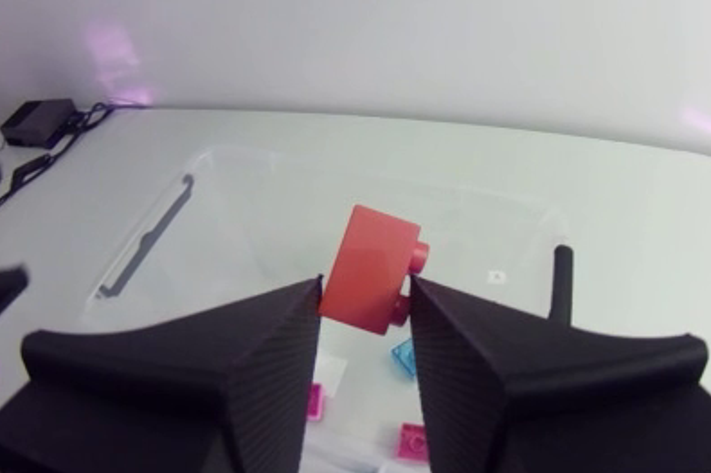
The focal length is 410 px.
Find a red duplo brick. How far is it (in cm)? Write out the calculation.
Pixel: (371, 263)
Opposite edges: (355, 328), (395, 216)
Apparent span = sqrt((395 - 355)^2 + (328 - 216)^2) = 119 px
Actual span: about 3.3 cm
Depth = focal length * actual span / apparent span = 410 * 3.3 / 119 = 11.4 cm
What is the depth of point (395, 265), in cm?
11.1
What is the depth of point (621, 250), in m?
0.410
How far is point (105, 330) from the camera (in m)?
0.216
